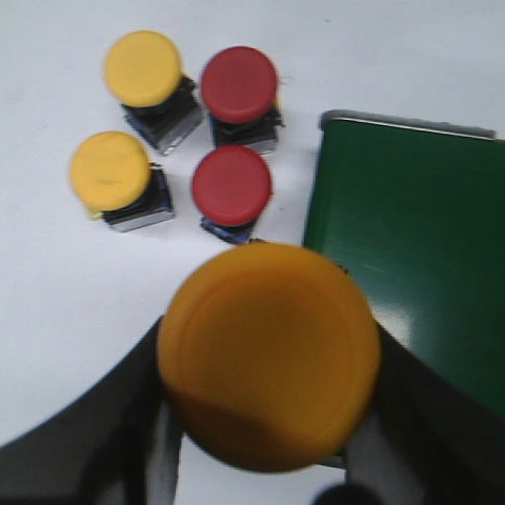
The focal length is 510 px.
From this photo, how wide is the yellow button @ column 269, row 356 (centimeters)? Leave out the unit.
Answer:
3.9
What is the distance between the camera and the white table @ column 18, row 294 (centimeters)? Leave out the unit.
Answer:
30.6
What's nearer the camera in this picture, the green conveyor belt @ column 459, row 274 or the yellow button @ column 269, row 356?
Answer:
yellow button
